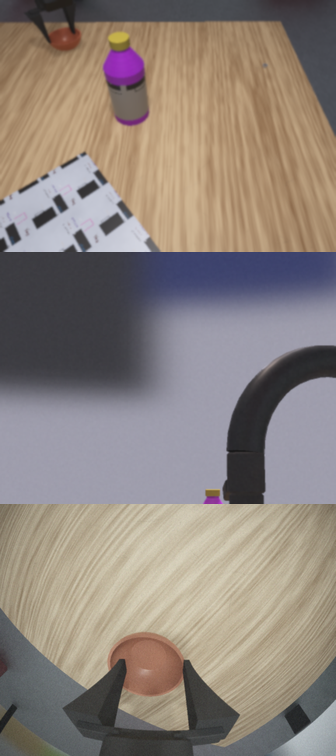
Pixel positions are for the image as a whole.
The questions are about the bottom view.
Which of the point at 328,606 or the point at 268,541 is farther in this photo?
the point at 328,606

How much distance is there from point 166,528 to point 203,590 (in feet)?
0.232

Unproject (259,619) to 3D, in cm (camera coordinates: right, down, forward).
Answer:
(10.8, -1.3, 15.6)

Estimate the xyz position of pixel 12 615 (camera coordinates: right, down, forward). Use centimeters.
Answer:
(-25.2, -2.4, 14.8)

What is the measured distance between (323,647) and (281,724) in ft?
8.084

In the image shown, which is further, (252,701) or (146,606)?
(252,701)

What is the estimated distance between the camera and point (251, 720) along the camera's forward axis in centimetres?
24.9

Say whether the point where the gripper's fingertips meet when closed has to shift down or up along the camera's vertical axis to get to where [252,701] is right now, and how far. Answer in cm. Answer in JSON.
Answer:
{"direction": "down", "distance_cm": 9.2}

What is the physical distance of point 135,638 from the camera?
0.506 feet

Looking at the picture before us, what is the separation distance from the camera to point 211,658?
0.177 meters

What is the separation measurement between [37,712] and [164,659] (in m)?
2.601

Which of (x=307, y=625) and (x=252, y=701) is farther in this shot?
(x=252, y=701)

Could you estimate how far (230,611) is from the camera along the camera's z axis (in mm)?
153

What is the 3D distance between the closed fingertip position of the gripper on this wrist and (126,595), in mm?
75

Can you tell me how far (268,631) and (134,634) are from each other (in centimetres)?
16.1

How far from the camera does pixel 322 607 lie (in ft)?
0.483

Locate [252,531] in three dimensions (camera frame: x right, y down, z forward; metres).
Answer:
(0.088, -0.102, 0.117)

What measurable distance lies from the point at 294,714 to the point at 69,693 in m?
2.712

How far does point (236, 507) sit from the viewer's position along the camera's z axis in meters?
0.107

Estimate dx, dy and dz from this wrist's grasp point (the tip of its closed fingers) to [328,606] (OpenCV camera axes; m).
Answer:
(0.281, -0.073, 0.005)

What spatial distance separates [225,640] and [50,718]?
2.493 m

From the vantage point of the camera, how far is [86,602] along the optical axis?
14.7 cm

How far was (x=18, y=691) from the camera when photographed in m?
1.242

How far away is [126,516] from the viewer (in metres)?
0.112

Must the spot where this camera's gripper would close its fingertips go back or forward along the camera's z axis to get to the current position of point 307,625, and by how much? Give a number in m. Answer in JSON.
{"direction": "forward", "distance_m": 0.019}
